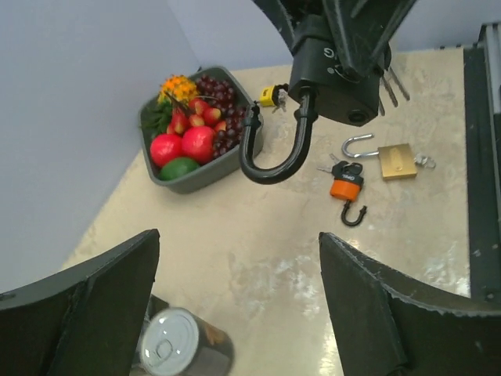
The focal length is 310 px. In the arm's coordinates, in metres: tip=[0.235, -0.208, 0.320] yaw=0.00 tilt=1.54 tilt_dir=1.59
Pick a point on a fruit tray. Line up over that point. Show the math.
Fruit tray: pixel (196, 176)
Going straight down, the gripper lands at: (342, 361)
Error right in the picture ≈ -0.203 m
Error up in the picture ≈ 0.312 m
Picture right, in the arm's axes = (cos(yaw), sin(yaw)) = (cos(0.00), sin(0.00)) = (1.000, 0.000)
Picture up, in the arm's axes = (-sin(yaw), cos(yaw)) = (0.000, 1.000)
Move = error right × picture right + error up × picture up = -0.203 × (1.000, 0.000) + 0.312 × (0.000, 1.000) = (-0.203, 0.312) m
Target = tip + move = (0.235, -0.208) + (-0.203, 0.312) = (0.032, 0.104) m
Length of the move = √((-0.203)² + 0.312²) = 0.372 m
Lined up to begin with (within 0.02 m)? 0.372 ≥ 0.02, so no
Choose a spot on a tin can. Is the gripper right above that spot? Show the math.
Tin can: pixel (176, 345)
Going straight down, the gripper lands at: (342, 361)
Error right in the picture ≈ -0.162 m
Error up in the picture ≈ 0.008 m
Picture right, in the arm's axes = (cos(yaw), sin(yaw)) = (cos(0.00), sin(0.00)) = (1.000, 0.000)
Picture up, in the arm's axes = (-sin(yaw), cos(yaw)) = (0.000, 1.000)
Move = error right × picture right + error up × picture up = -0.162 × (1.000, 0.000) + 0.008 × (0.000, 1.000) = (-0.162, 0.008) m
Target = tip + move = (0.235, -0.208) + (-0.162, 0.008) = (0.073, -0.200) m
Length of the move = √((-0.162)² + 0.008²) = 0.162 m
Lined up (within 0.02 m)? 0.162 ≥ 0.02, so no
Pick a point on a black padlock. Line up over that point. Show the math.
Black padlock: pixel (333, 74)
Going straight down, the gripper lands at: (342, 361)
Error right in the picture ≈ 0.063 m (as if seen from straight overhead; perspective puts the point's pixel left of the landing spot)
Error up in the picture ≈ 0.076 m
Picture right, in the arm's axes = (cos(yaw), sin(yaw)) = (cos(0.00), sin(0.00)) = (1.000, 0.000)
Picture up, in the arm's axes = (-sin(yaw), cos(yaw)) = (0.000, 1.000)
Move = error right × picture right + error up × picture up = 0.063 × (1.000, 0.000) + 0.076 × (0.000, 1.000) = (0.063, 0.076) m
Target = tip + move = (0.235, -0.208) + (0.063, 0.076) = (0.298, -0.132) m
Length of the move = √(0.063² + 0.076²) = 0.099 m
Lined up to begin with (within 0.02 m)? 0.099 ≥ 0.02, so no
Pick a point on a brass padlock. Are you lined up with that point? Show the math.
Brass padlock: pixel (395, 158)
Going straight down, the gripper lands at: (342, 361)
Error right in the picture ≈ 0.140 m
Error up in the picture ≈ 0.281 m
Picture right, in the arm's axes = (cos(yaw), sin(yaw)) = (cos(0.00), sin(0.00)) = (1.000, 0.000)
Picture up, in the arm's axes = (-sin(yaw), cos(yaw)) = (0.000, 1.000)
Move = error right × picture right + error up × picture up = 0.140 × (1.000, 0.000) + 0.281 × (0.000, 1.000) = (0.140, 0.281) m
Target = tip + move = (0.235, -0.208) + (0.140, 0.281) = (0.375, 0.073) m
Length of the move = √(0.140² + 0.281²) = 0.314 m
Lined up (within 0.02 m)? 0.314 ≥ 0.02, so no
